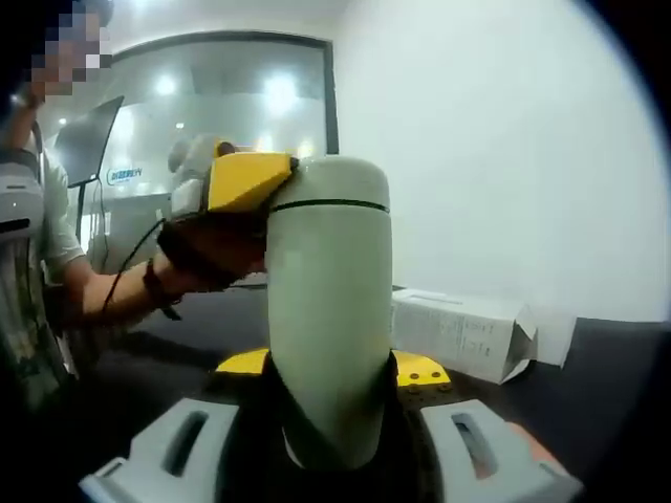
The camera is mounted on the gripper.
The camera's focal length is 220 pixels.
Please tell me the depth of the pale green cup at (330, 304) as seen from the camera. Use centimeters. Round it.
8 centimeters
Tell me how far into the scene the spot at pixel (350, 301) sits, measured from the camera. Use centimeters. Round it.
8 centimeters
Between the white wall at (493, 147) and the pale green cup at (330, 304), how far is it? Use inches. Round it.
20 inches
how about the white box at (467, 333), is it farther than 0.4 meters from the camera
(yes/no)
no
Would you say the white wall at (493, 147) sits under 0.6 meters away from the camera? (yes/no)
yes
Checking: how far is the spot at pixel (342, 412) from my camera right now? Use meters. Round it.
0.08 meters
